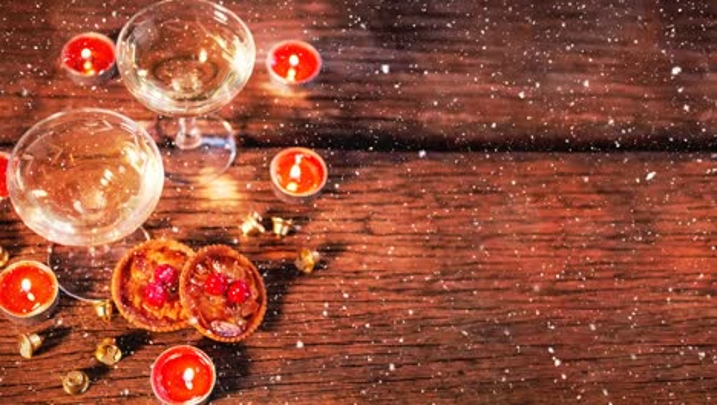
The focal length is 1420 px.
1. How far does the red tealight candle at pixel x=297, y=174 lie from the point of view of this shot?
About 0.967 m.
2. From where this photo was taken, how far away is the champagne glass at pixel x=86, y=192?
About 0.923 m.
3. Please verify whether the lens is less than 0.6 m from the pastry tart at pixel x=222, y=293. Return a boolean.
False
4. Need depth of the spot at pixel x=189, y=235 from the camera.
About 0.940 m.
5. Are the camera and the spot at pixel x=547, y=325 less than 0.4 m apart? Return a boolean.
False
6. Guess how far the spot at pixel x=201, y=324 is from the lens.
About 0.897 m.
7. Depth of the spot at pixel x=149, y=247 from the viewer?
About 0.921 m.
